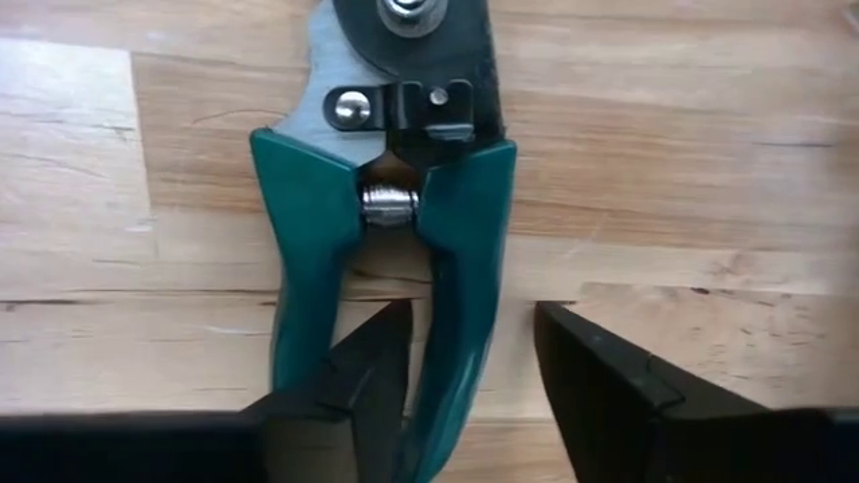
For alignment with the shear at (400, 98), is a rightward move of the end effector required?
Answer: Nope.
